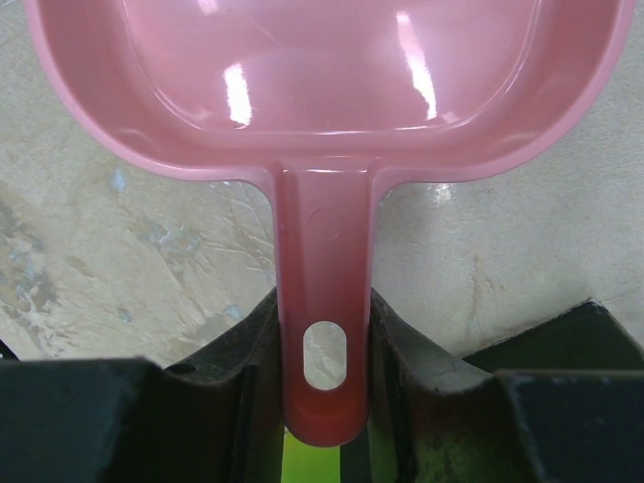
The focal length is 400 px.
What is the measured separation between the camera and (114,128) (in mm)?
97

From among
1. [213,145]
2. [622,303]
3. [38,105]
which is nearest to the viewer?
[213,145]

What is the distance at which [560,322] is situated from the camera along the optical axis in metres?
0.18

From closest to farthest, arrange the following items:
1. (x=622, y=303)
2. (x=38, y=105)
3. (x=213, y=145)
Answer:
(x=213, y=145) < (x=38, y=105) < (x=622, y=303)

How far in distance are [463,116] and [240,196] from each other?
0.09 metres

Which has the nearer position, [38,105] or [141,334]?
[38,105]

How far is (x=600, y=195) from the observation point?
0.16 meters

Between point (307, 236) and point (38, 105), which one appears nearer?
point (307, 236)

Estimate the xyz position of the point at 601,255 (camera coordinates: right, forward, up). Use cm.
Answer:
(11.7, 16.9, -0.3)

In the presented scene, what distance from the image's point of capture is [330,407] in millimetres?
116

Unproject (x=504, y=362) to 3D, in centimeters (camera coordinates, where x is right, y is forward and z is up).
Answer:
(8.0, 18.0, -5.3)

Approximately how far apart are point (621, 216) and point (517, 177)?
4.9 centimetres

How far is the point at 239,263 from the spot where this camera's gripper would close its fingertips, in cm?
4.8

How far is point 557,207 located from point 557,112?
0.255 ft

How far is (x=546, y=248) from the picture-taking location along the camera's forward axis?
0.17 meters

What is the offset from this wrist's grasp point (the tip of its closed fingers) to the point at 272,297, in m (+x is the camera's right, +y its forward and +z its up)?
(-0.018, -0.018, 0.001)

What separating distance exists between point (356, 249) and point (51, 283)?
160mm

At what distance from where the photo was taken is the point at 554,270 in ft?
0.57

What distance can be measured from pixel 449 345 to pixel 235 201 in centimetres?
12.3

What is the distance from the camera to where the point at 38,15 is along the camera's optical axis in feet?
0.30

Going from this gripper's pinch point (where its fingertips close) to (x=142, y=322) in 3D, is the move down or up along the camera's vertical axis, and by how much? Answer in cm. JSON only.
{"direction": "down", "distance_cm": 1.9}

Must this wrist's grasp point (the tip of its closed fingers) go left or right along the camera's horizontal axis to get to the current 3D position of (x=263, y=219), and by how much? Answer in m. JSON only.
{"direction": "left", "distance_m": 0.026}

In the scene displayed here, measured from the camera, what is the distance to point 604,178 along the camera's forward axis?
0.502ft

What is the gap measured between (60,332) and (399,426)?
0.19 meters

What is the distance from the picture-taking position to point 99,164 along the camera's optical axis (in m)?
0.16

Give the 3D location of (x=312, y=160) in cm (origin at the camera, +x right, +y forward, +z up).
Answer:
(-0.4, 9.9, 2.2)

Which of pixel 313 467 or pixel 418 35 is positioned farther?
pixel 313 467
